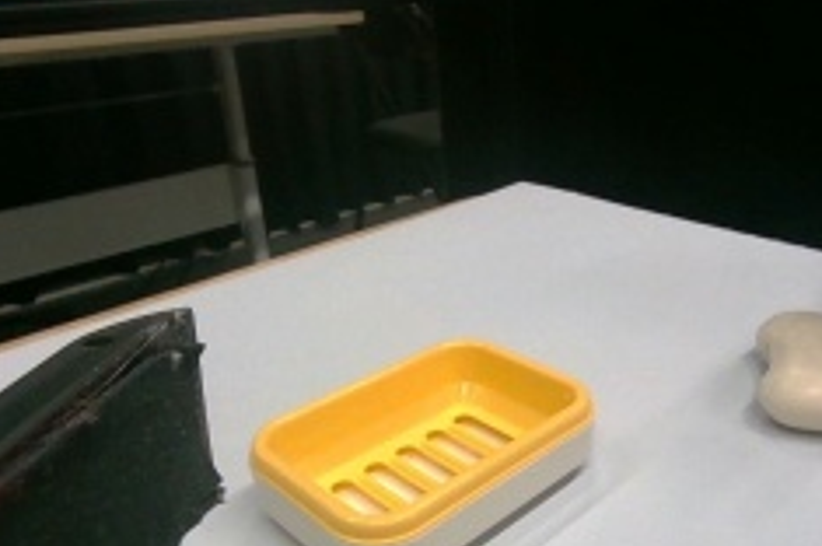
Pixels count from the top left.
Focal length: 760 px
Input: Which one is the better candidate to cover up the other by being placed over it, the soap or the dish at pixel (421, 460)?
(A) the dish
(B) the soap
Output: (A)
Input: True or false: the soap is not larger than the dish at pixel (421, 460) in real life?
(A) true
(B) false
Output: (A)
